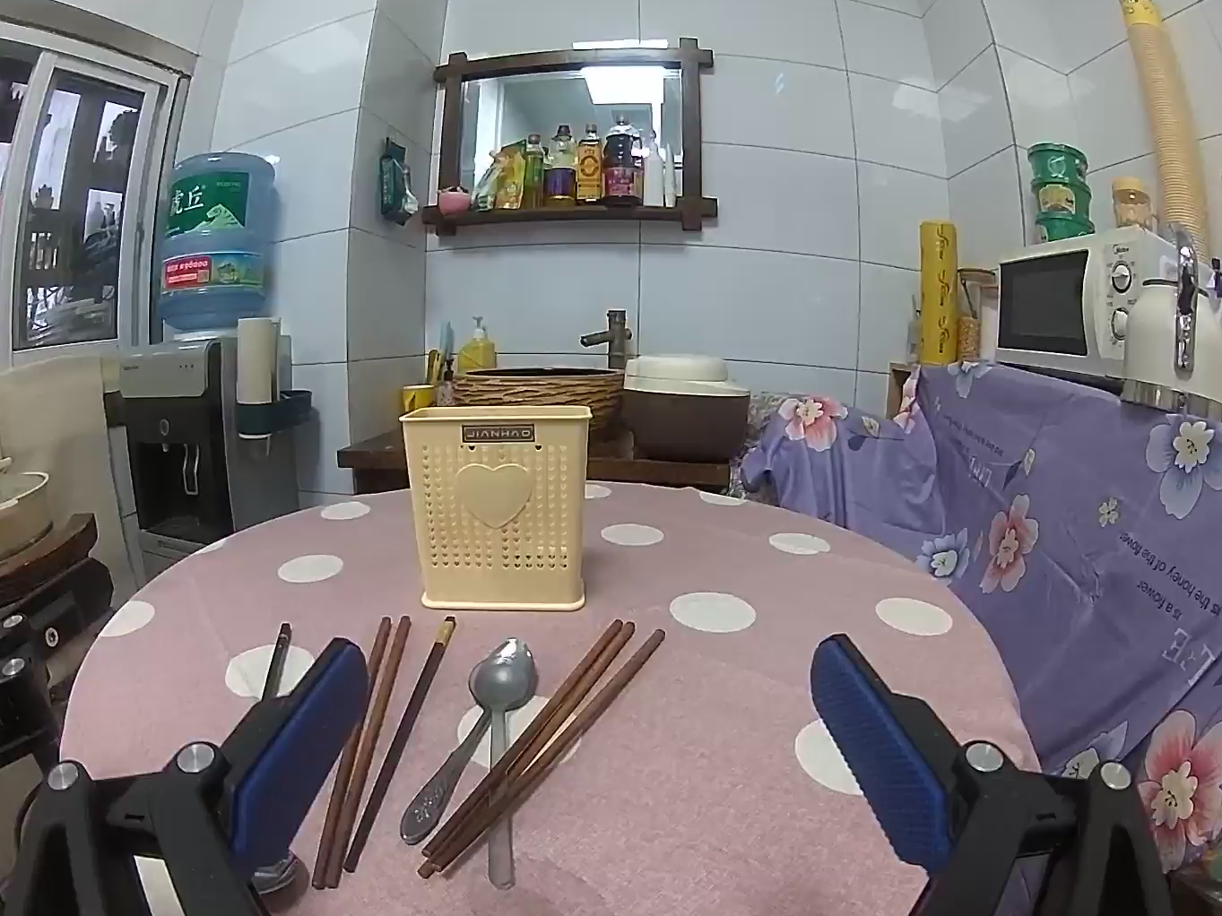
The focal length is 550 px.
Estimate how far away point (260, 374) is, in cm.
91.1
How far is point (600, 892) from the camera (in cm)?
17.8
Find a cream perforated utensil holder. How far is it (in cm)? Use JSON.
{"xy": [496, 476], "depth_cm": 40.3}
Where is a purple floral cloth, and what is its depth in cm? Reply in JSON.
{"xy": [1034, 516], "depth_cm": 61.6}
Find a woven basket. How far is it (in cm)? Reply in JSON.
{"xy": [481, 387], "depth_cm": 105.8}
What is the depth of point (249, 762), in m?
0.06
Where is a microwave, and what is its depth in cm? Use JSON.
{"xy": [1048, 315], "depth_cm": 71.4}
